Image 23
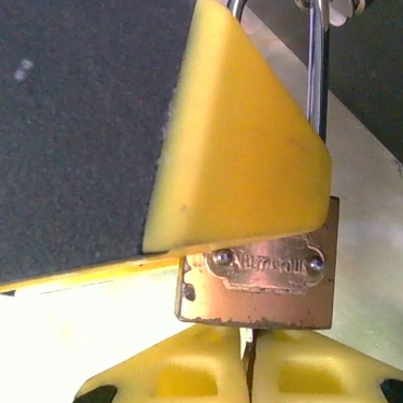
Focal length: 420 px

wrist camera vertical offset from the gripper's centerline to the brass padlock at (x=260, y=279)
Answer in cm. I'd say 2.5 cm up.
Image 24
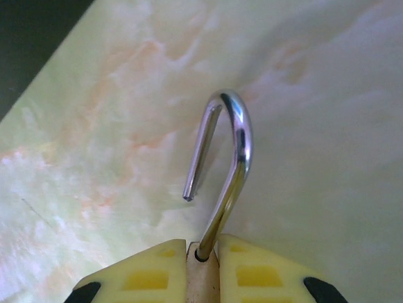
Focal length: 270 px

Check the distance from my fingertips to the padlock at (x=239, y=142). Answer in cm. approx 4.4 cm
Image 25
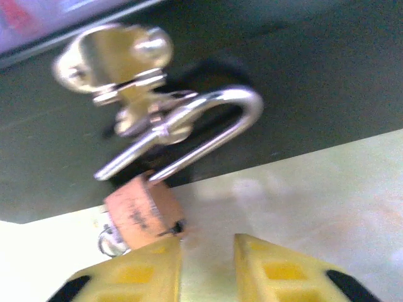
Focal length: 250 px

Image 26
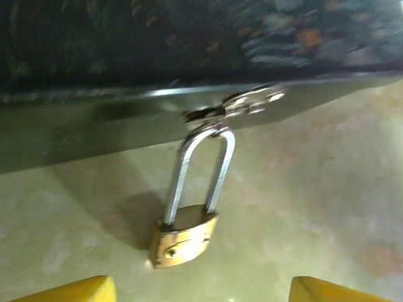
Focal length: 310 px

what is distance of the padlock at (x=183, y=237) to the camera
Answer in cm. It's 13.3 cm away.
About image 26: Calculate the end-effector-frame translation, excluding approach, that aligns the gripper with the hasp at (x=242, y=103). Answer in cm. Jog 1.1 cm to the right and 4.6 cm up.
